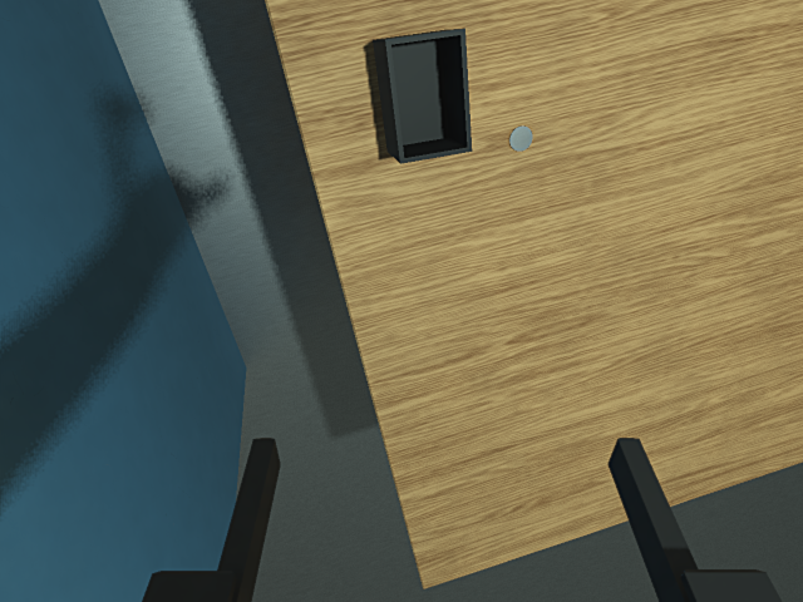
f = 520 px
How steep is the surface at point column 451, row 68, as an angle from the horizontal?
90°
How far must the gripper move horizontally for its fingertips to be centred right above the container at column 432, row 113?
0.100 metres
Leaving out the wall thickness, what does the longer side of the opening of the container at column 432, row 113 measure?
0.085 metres
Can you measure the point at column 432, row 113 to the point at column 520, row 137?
0.093 metres
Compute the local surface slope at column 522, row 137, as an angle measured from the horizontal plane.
0°
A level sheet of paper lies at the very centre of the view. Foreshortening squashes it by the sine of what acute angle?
61°
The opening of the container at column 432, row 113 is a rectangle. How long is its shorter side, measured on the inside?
0.055 metres
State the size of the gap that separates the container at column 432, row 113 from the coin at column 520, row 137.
0.058 metres
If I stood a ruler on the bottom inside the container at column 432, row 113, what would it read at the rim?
0.053 metres
